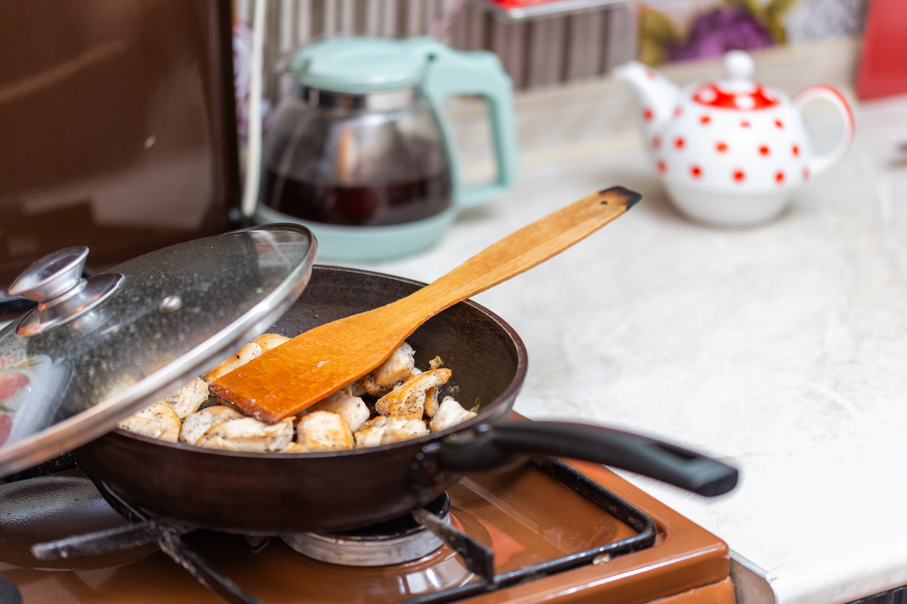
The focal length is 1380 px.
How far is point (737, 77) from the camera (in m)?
1.193
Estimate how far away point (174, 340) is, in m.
0.707
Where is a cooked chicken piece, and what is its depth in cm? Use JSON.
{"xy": [248, 435], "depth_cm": 75.1}
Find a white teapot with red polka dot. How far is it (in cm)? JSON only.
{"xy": [730, 141], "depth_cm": 115.4}
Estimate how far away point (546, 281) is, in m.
1.125
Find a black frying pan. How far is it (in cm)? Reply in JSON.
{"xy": [386, 465], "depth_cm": 70.5}
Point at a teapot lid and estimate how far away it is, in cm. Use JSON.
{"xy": [359, 64], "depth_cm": 107.7}
